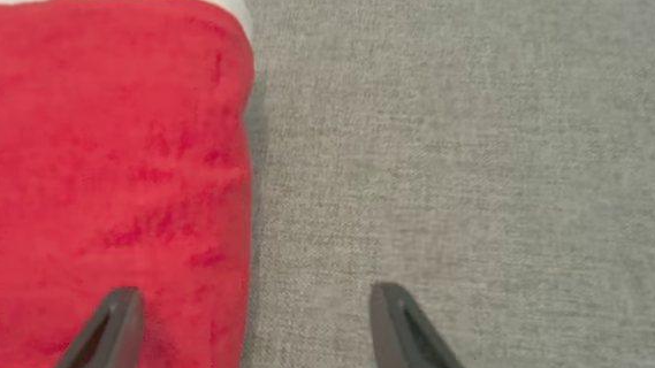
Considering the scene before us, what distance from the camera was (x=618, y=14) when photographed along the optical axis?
18.0 centimetres

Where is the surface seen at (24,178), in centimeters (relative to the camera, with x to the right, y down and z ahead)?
(-6.1, -0.2, 10.8)

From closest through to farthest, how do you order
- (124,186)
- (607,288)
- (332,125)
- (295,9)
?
(124,186) → (607,288) → (332,125) → (295,9)

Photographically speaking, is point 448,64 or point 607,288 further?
point 448,64

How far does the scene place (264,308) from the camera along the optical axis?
124 millimetres

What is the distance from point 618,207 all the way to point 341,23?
0.091 m

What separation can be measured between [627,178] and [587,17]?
56 millimetres

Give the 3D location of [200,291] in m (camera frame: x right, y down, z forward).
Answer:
(-0.024, 0.021, 0.106)

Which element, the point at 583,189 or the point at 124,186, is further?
the point at 583,189

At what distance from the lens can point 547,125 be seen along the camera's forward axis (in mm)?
156

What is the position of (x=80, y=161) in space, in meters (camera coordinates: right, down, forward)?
(-0.050, -0.005, 0.110)

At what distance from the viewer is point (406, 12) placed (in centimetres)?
18.2

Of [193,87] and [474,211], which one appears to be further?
[474,211]

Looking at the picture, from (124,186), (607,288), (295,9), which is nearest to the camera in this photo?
(124,186)

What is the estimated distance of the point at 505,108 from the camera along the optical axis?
0.522 ft

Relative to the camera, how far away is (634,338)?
0.124 m

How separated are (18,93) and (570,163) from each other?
128mm

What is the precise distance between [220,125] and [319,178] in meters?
0.037

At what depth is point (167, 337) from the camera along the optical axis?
102 millimetres

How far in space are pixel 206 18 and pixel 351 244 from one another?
5.9 cm

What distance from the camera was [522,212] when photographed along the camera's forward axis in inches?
5.55

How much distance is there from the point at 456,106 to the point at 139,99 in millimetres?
85

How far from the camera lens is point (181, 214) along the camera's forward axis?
0.110m
